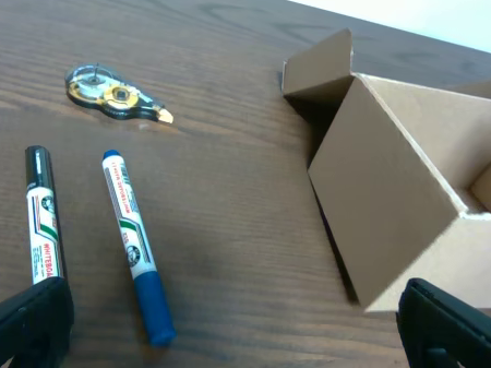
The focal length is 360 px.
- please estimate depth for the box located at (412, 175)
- 19.3 cm
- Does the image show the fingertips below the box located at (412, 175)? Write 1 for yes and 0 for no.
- 1
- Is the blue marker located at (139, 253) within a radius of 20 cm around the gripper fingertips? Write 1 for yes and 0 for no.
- 1
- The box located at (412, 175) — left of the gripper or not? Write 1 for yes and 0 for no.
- 0
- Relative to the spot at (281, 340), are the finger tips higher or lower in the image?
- higher
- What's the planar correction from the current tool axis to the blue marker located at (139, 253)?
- left: 5.6 cm, down: 6.6 cm
